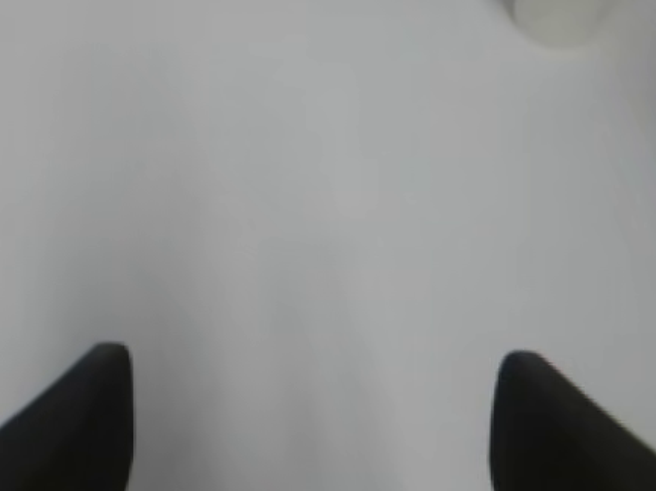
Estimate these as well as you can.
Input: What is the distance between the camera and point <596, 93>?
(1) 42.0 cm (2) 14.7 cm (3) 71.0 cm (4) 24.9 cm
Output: (1) 42.0 cm
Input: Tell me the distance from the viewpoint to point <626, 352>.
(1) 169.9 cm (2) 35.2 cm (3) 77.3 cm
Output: (2) 35.2 cm
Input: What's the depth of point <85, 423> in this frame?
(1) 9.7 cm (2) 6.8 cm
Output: (1) 9.7 cm
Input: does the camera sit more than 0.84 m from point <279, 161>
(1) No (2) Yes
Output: (1) No
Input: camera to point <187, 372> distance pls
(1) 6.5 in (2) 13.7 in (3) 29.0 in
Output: (2) 13.7 in
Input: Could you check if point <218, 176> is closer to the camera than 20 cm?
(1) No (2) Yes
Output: (1) No
